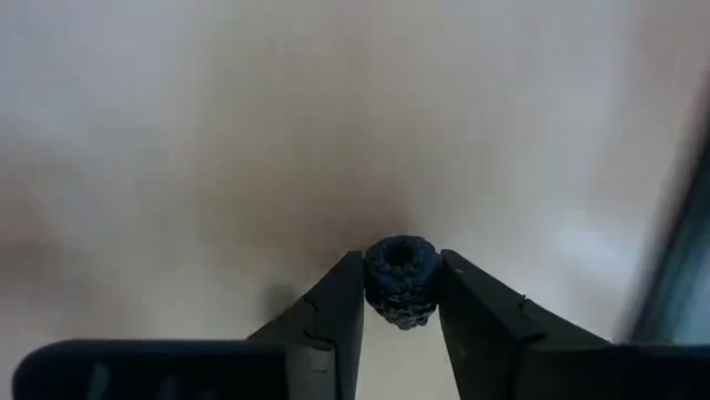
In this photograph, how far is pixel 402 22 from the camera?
89 millimetres

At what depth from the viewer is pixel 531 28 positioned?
9.9 cm

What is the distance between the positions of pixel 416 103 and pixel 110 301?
96mm

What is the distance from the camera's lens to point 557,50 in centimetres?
10.2

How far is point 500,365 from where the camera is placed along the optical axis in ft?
0.199

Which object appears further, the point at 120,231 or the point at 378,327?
the point at 378,327

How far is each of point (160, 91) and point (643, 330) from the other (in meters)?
0.201

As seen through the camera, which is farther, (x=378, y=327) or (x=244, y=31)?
(x=378, y=327)

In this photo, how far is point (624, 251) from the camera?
135 millimetres

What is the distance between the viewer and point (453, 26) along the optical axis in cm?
9.2

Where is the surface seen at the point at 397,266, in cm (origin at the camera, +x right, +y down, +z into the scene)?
(1.1, 1.7, 9.9)

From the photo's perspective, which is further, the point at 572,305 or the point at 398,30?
the point at 572,305

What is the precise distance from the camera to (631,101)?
11.4 cm

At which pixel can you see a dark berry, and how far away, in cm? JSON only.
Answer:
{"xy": [399, 279], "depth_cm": 9.4}

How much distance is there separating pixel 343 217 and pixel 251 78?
4.3 centimetres

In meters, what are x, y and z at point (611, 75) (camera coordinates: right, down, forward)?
(0.078, -0.039, 0.109)

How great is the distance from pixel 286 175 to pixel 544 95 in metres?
0.079

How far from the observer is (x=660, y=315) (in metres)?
0.153
